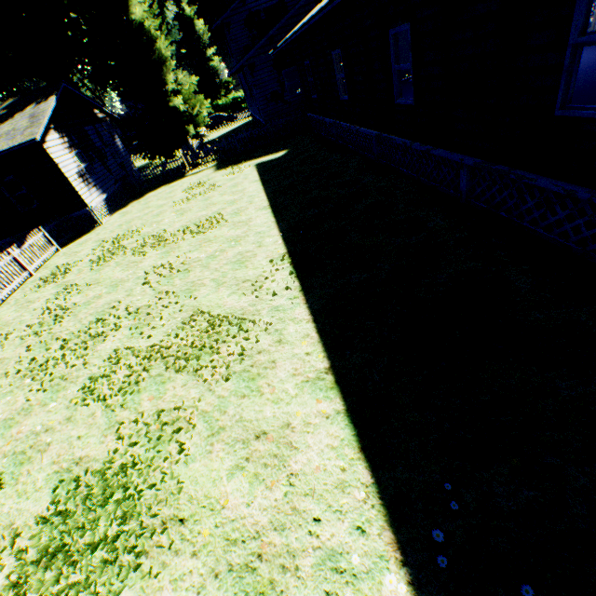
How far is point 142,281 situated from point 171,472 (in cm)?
655

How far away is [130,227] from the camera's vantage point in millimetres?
14312

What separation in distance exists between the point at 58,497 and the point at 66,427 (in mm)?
1325

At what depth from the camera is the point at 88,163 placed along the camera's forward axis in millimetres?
17219

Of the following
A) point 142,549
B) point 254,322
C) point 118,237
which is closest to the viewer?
point 142,549

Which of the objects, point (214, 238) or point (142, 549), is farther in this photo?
point (214, 238)

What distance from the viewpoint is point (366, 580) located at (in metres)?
2.62

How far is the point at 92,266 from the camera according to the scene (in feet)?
37.4

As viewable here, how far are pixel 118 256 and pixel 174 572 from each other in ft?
36.3

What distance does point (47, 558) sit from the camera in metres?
3.51

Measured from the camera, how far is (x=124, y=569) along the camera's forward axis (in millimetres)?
3236

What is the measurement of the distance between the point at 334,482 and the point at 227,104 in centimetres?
6087

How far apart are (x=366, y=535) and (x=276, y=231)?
7.55 meters

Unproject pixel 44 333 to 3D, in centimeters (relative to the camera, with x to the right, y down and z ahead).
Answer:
(-703, 99, 825)

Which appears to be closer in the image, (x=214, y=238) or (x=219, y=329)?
(x=219, y=329)

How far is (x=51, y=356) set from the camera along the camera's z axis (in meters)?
7.14

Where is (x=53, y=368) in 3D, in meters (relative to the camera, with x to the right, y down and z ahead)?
(-5.54, 1.59, 6.76)

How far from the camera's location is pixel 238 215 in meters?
11.0

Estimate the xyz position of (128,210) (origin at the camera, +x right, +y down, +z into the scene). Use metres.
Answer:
(-9.95, -5.10, 17.45)

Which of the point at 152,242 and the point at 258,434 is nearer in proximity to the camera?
the point at 258,434

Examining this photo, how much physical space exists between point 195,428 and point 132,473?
3.09 feet

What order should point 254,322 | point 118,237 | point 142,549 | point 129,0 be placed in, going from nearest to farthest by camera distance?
point 142,549 → point 254,322 → point 118,237 → point 129,0

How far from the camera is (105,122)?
21484 millimetres
